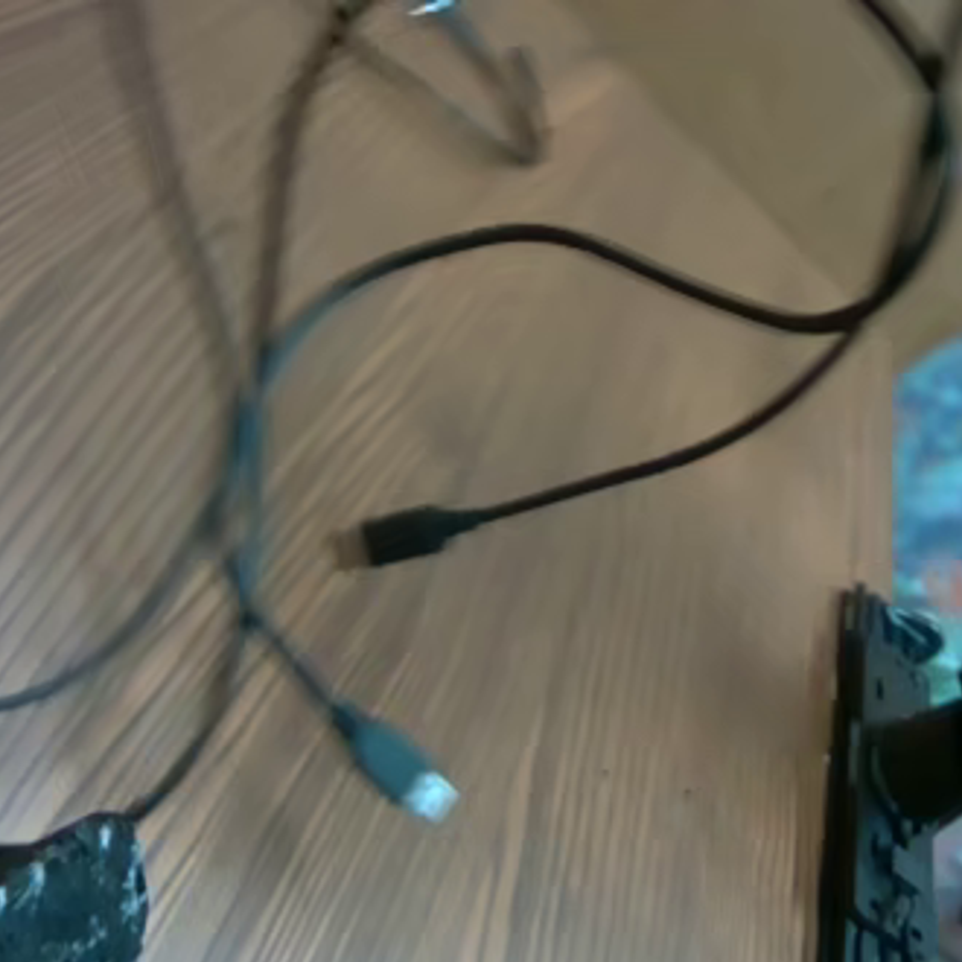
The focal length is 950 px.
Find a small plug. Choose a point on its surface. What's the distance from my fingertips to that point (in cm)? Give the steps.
Where the fingertips would meet: pixel (605, 861), depth ≈ 9.5 cm
Small plug: pixel (395, 768), depth ≈ 38.6 cm
Forward = object depth - fingertip depth = 38.6 - 9.5 = 29.1 cm
Right of the fingertips ≈ -8.9 cm
Down from the fingertips ≈ 6.5 cm
Distance = √(forward² + right² + down²) = √(29.1² + (-8.9)² + 6.5²) = 31.1 cm
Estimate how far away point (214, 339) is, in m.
0.43
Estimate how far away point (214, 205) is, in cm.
46.0
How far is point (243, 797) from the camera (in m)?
0.34
